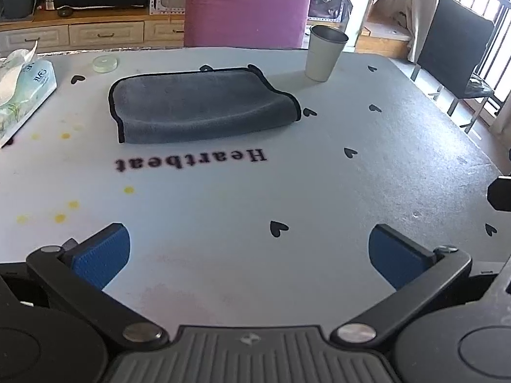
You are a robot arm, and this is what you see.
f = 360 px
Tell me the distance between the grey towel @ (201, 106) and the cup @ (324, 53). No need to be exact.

about 0.28 m

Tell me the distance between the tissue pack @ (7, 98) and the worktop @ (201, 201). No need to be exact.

about 0.33 m

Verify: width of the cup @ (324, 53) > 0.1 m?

nope

